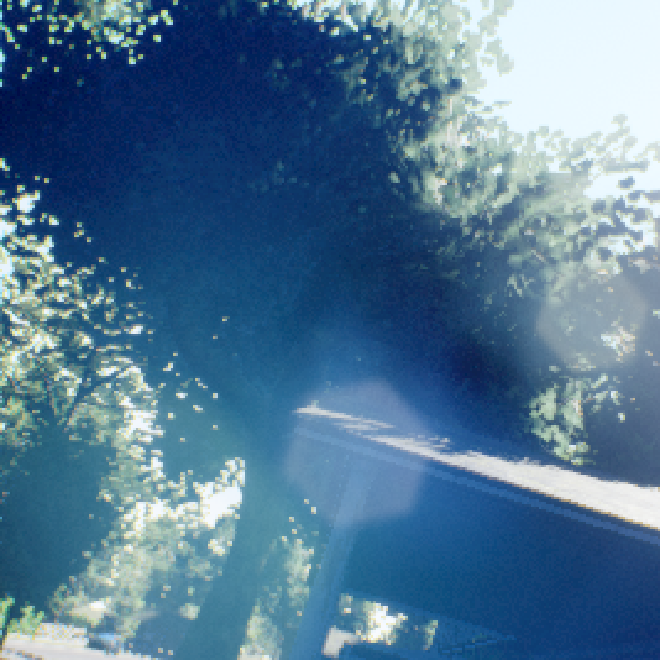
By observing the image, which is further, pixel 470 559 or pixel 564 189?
pixel 564 189

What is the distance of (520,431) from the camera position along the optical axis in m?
25.5

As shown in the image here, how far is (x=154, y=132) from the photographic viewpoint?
94.4 ft

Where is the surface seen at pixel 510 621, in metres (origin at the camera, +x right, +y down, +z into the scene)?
(3.42, 5.49, 14.21)

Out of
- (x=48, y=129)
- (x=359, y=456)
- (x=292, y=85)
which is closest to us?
(x=359, y=456)

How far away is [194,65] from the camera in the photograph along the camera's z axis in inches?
972

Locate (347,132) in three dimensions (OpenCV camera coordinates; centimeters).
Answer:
(86, -678, 2821)

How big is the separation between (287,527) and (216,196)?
72.6 ft

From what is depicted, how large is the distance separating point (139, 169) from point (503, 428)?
573 inches

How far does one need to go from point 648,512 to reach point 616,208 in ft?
45.9

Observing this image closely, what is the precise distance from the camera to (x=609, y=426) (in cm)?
2117

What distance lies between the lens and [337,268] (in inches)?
1118

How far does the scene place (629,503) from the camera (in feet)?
25.5

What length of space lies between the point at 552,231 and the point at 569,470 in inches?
641

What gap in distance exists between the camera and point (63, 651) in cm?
5652

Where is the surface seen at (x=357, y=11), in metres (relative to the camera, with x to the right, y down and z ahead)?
(1.35, -12.14, 31.45)

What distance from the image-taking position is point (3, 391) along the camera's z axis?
64.2 meters

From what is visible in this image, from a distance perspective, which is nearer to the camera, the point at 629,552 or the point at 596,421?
the point at 629,552

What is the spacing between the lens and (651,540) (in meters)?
6.19

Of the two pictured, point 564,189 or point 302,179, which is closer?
point 564,189

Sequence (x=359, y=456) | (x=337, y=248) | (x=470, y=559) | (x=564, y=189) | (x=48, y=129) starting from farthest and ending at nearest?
1. (x=48, y=129)
2. (x=337, y=248)
3. (x=564, y=189)
4. (x=470, y=559)
5. (x=359, y=456)

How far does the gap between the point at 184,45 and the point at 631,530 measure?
21.3 metres

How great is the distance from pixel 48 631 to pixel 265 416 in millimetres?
47339
